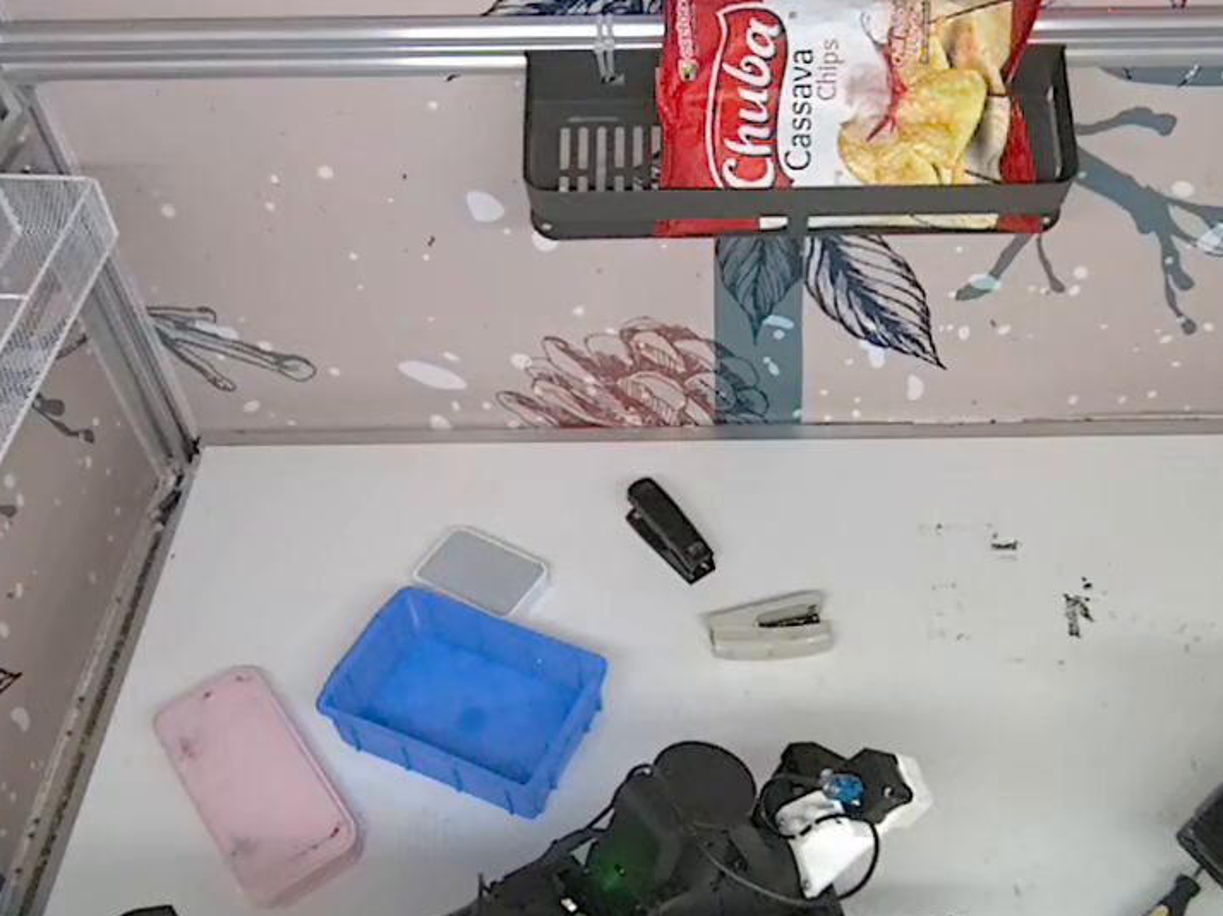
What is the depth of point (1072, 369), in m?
1.223
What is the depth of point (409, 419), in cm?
125.4
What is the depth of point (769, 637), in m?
1.054
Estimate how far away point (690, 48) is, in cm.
88.8
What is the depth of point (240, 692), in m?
1.020
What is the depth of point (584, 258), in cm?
113.9
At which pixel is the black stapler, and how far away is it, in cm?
(652, 510), 112.5 cm
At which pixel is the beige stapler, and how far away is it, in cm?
(776, 625), 105.7 cm
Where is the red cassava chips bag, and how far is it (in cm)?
(767, 83), 89.0 cm
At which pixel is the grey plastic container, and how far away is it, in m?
(479, 566), 1.112 m
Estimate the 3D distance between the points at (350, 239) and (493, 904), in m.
0.701
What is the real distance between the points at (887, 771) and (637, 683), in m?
0.412
